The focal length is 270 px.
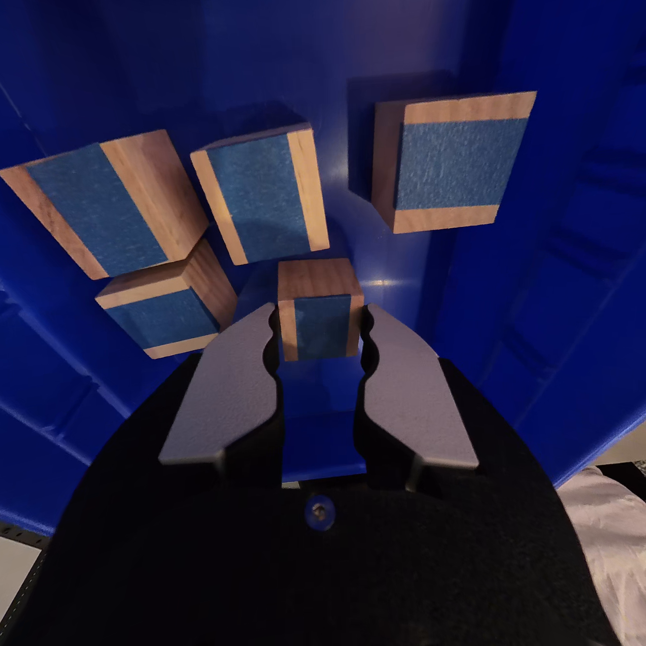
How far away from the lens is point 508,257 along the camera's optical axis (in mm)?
116

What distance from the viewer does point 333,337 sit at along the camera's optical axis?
0.121 metres

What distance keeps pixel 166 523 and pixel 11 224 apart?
120 mm

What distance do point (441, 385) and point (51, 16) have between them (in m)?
0.171

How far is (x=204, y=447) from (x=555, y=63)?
150mm

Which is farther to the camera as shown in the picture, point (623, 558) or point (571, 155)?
point (623, 558)

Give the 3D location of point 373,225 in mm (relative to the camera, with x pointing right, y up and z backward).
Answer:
(26, 51, -141)

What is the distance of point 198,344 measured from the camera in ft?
0.427

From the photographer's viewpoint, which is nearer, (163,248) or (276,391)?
(276,391)

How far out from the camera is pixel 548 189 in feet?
0.308

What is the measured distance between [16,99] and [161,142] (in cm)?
5.2

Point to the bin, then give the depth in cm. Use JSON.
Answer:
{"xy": [524, 314], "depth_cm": 11.4}

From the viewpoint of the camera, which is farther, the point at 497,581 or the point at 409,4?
the point at 409,4

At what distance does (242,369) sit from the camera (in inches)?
3.39

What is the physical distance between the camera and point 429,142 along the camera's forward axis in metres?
0.085

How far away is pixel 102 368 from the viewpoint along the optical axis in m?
0.131

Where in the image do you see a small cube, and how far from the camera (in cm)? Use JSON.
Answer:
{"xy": [320, 326], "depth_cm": 11.7}

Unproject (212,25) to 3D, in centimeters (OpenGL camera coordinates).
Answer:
(-3.8, 10.1, -9.2)

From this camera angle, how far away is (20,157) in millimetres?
101
